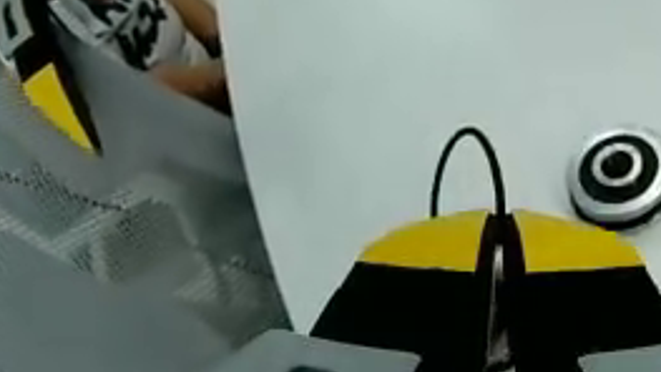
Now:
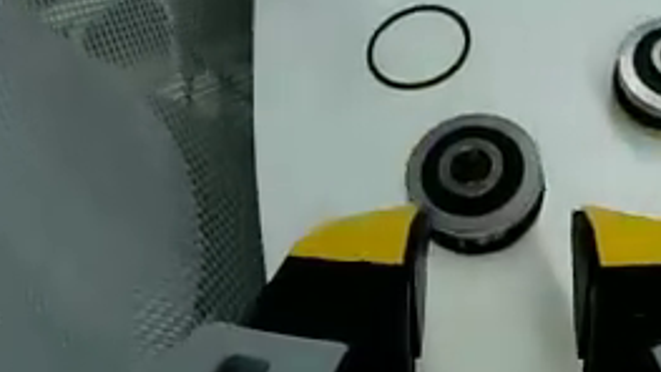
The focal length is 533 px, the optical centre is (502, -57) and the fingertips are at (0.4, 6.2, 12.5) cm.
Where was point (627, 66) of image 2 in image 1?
[577, 187]
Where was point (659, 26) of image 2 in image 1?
[595, 143]
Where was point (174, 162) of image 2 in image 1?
[219, 345]
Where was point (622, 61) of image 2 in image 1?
[572, 183]
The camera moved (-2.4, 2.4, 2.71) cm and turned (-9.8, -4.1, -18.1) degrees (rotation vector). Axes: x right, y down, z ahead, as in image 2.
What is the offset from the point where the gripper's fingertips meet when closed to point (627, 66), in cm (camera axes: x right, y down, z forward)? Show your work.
In image 1: (577, 187)
Lens distortion: large, but it mostly cancels out here
Without the rotation = (577, 187) rotated by (9.8, 4.1, 18.1) degrees = (548, 103)
Parallax in x = 548 - 627 = -79 px
Pixels from centre = 548 - 502 = 46 px
Depth = (focal length · move right - pixels from centre · move ahead) / parallax = (533 · (-2.4) - 46 · 2.71) / (-79) = (-1279.2 - 124.66) / (-79) = -1403.86 / (-79) = 17.8 cm
Right of the camera ≈ 4.3 cm
Down from the camera ≈ 4.3 cm
Offset = (right, down, depth) - fingertips = (4.3, 4.3, 17.8) - (0.4, 6.2, 12.5) = (3.9, -1.9, 5.3) cm
Would closing now pinch that exact spot? no
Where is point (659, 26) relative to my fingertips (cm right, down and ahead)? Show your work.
In image 1: (595, 143)
Lens distortion: large, but it mostly cancels out here
Without the rotation = (595, 143) rotated by (9.8, 4.1, 18.1) degrees = (578, 71)
Parallax in x = 578 - 659 = -81 px
Pixels from centre = 578 - 502 = 76 px
Depth = (focal length · move right - pixels from centre · move ahead) / parallax = (533 · (-2.4) - 76 · 2.71) / (-81) = (-1279.2 - 205.96) / (-81) = -1485.16 / (-81) = 18.3 cm
Right of the camera ≈ 5.7 cm
Down from the camera ≈ 3.0 cm
Offset = (right, down, depth) - fingertips = (5.7, 3.0, 18.3) - (0.4, 6.2, 12.5) = (5.3, -3.2, 5.8) cm
Would closing now pinch that exact spot? no
